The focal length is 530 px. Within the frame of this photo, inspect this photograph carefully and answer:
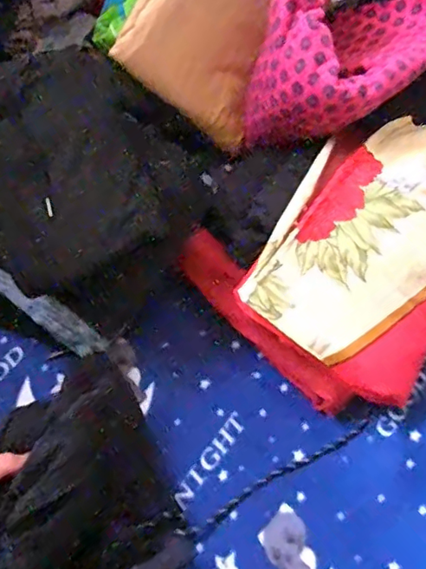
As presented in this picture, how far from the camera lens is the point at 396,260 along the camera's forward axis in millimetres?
644

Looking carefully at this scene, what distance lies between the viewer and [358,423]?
65.3 centimetres

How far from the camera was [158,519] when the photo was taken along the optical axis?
0.572 meters

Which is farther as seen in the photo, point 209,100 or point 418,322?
point 209,100

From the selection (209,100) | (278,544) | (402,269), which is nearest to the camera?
(278,544)

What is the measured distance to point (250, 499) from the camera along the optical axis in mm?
601

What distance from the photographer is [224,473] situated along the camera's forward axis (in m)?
0.610

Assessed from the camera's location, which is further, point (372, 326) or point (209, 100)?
point (209, 100)

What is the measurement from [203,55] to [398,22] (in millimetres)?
295

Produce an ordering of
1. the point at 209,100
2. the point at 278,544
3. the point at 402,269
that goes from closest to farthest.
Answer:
the point at 278,544, the point at 402,269, the point at 209,100

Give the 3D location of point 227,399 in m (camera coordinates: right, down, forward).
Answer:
(0.017, 0.140, 0.663)

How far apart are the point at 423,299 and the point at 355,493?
9.44 inches

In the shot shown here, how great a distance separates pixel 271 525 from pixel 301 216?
0.345 meters

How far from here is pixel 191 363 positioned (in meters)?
0.683

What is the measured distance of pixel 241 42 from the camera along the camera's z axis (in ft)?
2.498

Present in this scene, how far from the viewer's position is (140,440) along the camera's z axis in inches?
24.42

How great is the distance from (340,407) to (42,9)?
0.641m

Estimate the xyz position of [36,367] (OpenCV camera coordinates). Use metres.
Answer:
(-0.219, 0.102, 0.659)

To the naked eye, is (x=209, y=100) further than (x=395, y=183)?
Yes

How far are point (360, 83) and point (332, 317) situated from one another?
0.287 meters

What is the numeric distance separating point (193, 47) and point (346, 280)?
0.389m

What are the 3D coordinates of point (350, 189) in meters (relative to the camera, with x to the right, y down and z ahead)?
(0.171, -0.119, 0.656)

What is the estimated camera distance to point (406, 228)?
2.161 feet
